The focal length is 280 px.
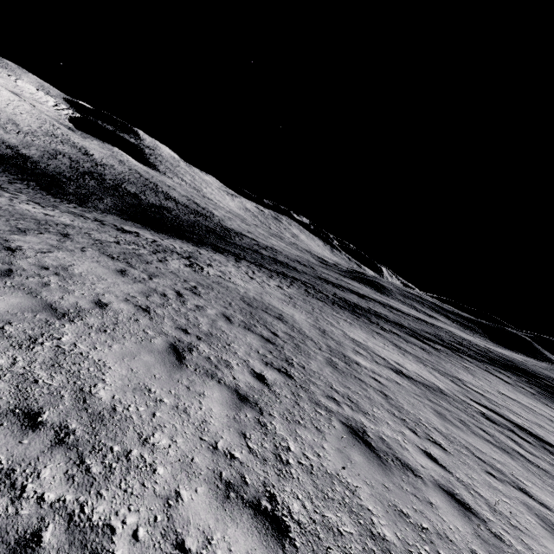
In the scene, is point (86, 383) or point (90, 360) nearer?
point (86, 383)

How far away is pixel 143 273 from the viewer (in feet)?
36.8

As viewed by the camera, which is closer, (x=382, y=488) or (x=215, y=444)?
(x=215, y=444)

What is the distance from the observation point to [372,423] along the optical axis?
253 inches

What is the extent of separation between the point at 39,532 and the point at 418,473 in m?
5.69

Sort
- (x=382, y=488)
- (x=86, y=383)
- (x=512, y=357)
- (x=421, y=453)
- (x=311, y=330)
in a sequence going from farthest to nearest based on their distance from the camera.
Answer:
(x=512, y=357), (x=311, y=330), (x=421, y=453), (x=382, y=488), (x=86, y=383)

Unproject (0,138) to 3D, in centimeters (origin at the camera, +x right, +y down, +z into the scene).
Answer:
(-6415, -3223, 6425)

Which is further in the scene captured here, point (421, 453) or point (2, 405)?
point (421, 453)

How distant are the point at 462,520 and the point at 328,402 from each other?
289 centimetres

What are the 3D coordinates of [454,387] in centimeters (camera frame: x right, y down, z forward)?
(978, 607, 1523)

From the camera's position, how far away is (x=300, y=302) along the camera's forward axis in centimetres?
2266

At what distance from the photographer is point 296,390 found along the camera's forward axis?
6.44 metres

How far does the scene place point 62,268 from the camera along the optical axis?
25.8ft

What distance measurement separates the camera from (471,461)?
682cm

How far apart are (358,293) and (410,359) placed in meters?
32.2

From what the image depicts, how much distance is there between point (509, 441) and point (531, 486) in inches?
149

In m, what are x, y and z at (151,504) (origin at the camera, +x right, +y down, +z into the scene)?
(-1.20, 2.17, 2.64)

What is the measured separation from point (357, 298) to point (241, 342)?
1444 inches

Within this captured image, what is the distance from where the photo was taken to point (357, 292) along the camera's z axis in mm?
51625

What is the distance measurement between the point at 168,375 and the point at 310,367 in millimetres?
4721

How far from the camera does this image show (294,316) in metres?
15.8

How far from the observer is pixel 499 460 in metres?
7.81

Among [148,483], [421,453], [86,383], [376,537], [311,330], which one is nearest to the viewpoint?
[148,483]
